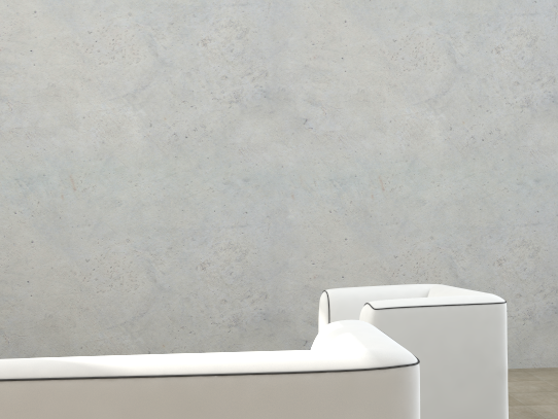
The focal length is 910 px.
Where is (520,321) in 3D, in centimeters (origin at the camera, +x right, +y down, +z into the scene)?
(169, 79, 630)

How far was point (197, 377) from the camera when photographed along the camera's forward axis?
2460 millimetres

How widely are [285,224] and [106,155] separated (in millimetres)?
1262

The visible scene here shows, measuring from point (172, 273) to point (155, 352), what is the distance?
527 mm

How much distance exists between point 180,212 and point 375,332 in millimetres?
3368

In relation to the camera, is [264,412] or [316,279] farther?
[316,279]

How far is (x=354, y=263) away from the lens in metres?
6.24

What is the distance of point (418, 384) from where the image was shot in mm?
2532

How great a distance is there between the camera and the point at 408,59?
247 inches

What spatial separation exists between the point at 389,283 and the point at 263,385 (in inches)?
152

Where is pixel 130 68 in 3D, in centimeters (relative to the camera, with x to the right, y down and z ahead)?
(-98, -94, 616)

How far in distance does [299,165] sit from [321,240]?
1.75 ft

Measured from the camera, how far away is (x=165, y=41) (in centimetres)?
617

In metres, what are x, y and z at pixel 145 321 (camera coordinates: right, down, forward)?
(-0.87, 0.73, 6.16)

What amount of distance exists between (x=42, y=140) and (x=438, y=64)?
270 cm

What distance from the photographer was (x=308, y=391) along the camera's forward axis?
2474mm

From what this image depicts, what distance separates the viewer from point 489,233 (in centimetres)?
629

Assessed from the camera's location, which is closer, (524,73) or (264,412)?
(264,412)

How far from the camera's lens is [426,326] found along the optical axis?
4043 millimetres

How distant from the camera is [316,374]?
2.48 meters

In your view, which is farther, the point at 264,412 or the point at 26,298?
the point at 26,298
